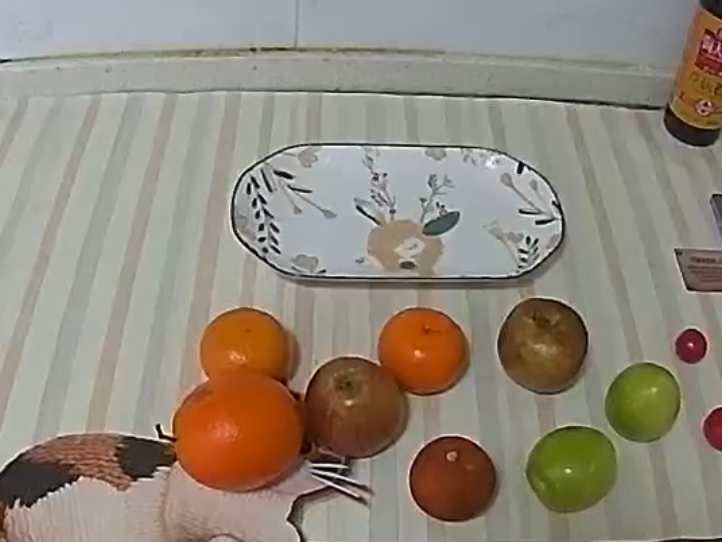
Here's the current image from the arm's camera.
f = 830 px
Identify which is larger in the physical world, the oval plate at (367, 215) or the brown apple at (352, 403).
The oval plate
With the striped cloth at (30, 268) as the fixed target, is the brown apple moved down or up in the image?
Up
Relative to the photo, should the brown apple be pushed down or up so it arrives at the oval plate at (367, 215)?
Up
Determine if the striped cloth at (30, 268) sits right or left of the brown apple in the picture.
Left
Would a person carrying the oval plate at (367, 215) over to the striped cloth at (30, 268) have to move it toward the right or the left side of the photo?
Left
